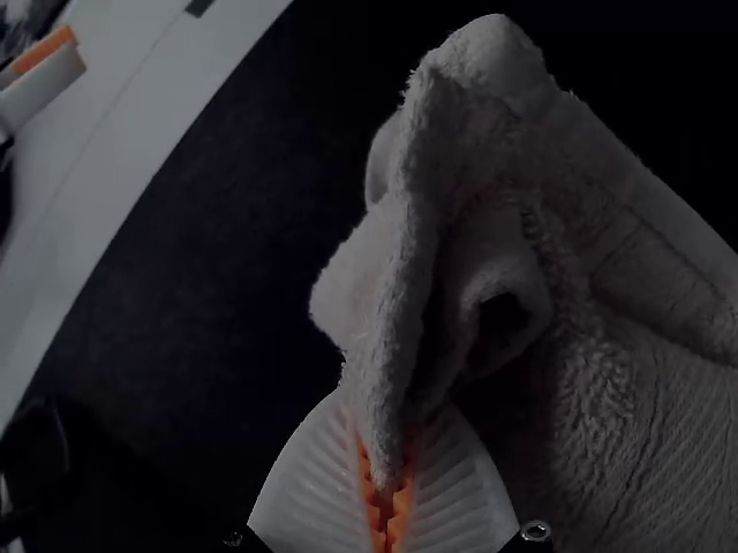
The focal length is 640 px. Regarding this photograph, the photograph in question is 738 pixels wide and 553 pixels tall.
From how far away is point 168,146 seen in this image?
415 millimetres

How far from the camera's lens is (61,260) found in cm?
47.6

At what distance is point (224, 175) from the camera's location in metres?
0.352

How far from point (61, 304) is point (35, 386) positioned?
0.071 m

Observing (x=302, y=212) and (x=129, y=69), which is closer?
(x=302, y=212)

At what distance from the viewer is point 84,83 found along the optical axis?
23.41 inches

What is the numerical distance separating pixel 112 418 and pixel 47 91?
215 millimetres

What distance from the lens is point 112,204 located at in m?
0.438

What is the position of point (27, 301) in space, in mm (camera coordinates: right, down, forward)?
(-322, 12, 503)

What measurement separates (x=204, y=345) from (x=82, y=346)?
0.457 ft

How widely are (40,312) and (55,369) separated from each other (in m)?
0.091

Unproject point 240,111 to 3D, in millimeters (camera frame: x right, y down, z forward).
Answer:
(-83, -107, 366)

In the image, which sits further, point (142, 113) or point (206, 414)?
point (142, 113)

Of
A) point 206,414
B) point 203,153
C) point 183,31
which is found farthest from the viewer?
point 183,31

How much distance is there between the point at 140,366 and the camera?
343 mm

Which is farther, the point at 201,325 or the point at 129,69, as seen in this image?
the point at 129,69

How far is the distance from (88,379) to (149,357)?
2.94 inches

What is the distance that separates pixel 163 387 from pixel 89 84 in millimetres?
422

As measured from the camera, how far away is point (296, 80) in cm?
34.4

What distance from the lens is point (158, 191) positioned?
1.280 ft

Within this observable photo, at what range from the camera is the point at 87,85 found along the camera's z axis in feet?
1.924

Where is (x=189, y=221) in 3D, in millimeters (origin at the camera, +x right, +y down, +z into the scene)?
(-109, -39, 357)

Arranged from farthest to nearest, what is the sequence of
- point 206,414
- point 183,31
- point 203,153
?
point 183,31, point 203,153, point 206,414
